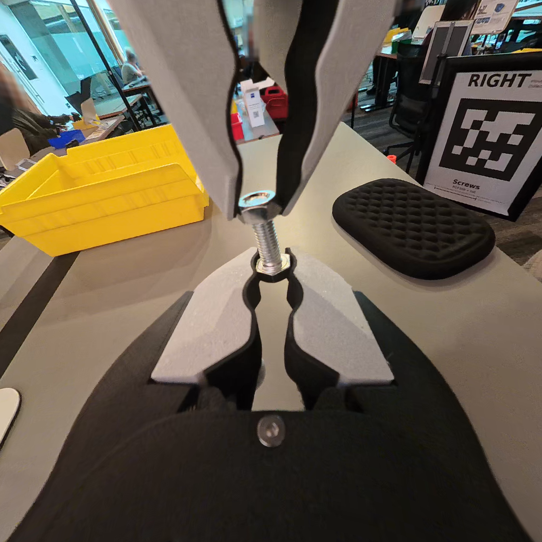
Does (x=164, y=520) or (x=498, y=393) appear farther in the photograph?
(x=498, y=393)

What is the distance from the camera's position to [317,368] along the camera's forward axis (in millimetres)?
66

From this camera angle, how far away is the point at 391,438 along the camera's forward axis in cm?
4.8

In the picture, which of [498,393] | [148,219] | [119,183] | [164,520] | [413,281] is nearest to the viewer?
[164,520]

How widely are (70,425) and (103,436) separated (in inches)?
9.45

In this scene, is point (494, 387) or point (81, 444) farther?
point (494, 387)

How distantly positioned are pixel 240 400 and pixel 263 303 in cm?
10.0

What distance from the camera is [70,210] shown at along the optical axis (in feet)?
1.089

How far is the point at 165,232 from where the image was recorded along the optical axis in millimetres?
395

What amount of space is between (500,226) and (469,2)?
161.0cm

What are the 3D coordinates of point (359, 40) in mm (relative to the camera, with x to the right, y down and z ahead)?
(23, -60, 60)

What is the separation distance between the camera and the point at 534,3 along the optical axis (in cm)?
300.6

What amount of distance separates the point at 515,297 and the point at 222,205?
0.287m

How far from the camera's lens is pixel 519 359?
0.185 metres

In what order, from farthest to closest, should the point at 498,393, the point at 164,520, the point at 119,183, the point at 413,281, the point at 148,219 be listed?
the point at 148,219 → the point at 119,183 → the point at 413,281 → the point at 498,393 → the point at 164,520

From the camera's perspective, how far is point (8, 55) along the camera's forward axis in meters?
4.734

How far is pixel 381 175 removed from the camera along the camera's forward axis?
1.288ft

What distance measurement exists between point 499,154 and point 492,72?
15.8 cm

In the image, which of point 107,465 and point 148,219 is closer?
point 107,465

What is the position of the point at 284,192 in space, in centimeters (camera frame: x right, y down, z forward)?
(0.5, -3.2, 9.2)

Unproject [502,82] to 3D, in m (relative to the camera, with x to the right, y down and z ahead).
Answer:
(0.437, -0.358, 0.430)

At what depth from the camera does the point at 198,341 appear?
0.240 ft

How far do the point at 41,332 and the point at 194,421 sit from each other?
1.199ft
